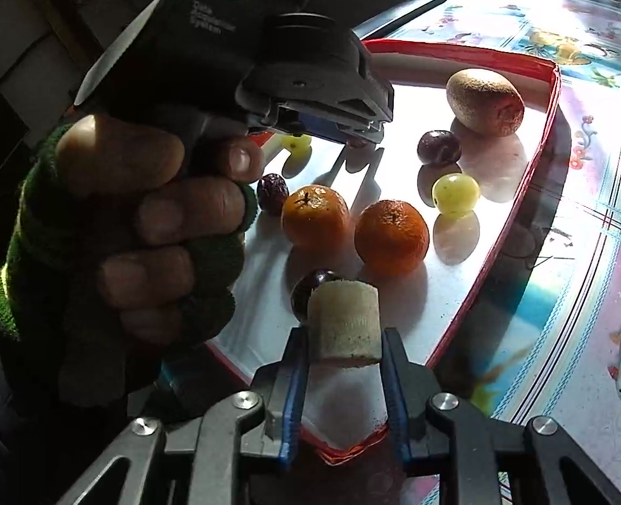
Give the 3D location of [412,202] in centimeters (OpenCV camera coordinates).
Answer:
(5.9, -3.0, 18.6)

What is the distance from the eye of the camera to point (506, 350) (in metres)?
0.123

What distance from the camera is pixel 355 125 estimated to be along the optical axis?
0.160 meters

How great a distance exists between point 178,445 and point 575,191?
22.0 centimetres

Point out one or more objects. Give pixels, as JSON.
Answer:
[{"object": "red-rimmed tray", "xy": [536, 136]}]

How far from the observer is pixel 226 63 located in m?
0.078

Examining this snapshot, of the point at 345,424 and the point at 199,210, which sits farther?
the point at 345,424

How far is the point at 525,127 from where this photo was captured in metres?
0.186

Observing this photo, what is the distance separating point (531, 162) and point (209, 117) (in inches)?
5.70

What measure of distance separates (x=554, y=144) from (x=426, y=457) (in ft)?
0.701

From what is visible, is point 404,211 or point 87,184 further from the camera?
point 404,211

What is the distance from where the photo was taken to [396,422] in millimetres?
74

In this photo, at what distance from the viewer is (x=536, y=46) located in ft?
0.804

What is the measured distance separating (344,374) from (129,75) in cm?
14.1

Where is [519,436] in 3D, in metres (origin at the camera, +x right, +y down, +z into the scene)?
(0.050, 0.046, 0.060)

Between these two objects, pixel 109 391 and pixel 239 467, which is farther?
pixel 109 391

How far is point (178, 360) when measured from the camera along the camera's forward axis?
0.190 meters

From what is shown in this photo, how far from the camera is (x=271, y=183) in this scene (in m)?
0.214
